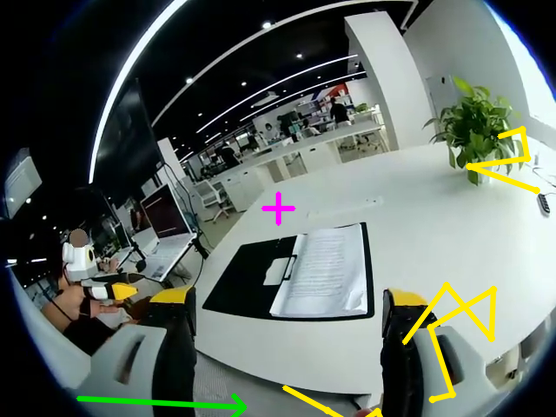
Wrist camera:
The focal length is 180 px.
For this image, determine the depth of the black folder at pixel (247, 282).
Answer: The black folder at pixel (247, 282) sits about 0.52 m away.
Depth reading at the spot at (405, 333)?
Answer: It's roughly 0.07 m from the lens.
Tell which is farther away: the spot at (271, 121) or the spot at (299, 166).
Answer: Probably the spot at (271, 121).
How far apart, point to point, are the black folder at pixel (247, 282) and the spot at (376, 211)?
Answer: That's roughly 0.47 m.
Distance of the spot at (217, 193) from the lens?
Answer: That's 3.22 m.
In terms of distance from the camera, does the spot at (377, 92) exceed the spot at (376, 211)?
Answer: yes
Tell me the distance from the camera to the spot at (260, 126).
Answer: Its depth is about 5.77 m.
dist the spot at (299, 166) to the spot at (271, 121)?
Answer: 2.31 m
